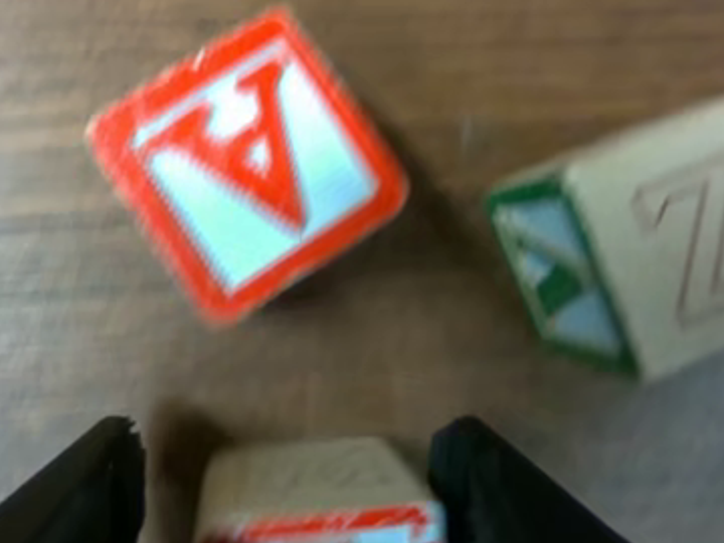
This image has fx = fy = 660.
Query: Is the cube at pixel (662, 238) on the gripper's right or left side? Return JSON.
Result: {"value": "right"}
